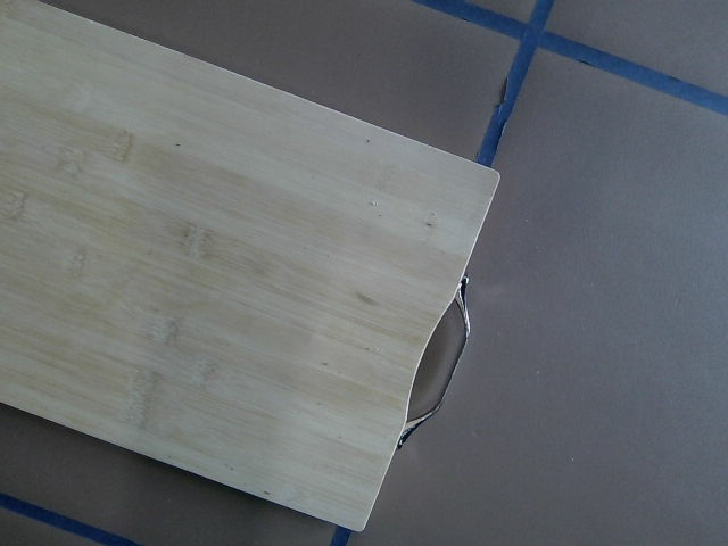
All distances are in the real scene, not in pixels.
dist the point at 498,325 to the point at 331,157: 0.15 m.
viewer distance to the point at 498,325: 0.33 m.
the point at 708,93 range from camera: 0.32 m.
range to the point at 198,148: 0.32 m.
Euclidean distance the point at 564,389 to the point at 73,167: 0.34 m.
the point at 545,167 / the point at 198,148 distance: 0.21 m.
